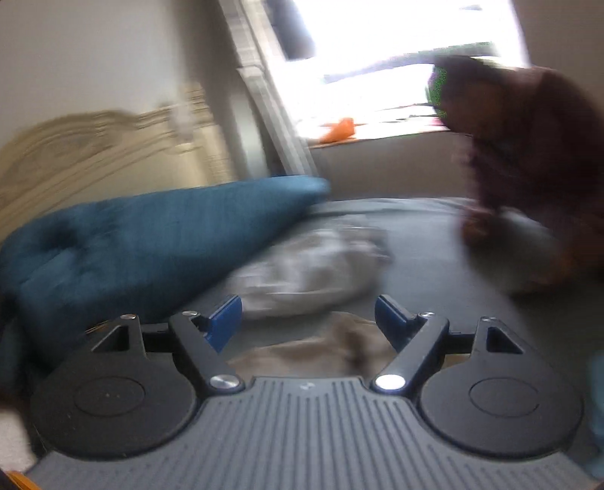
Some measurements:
[INFO] depth excess of the point at x=132, y=64 over the point at x=264, y=273: 0.321 m
[INFO] Euclidean distance the point at x=132, y=64 to the point at x=426, y=187: 1.798 m
[INFO] estimated depth of the point at x=495, y=372: 0.051 m
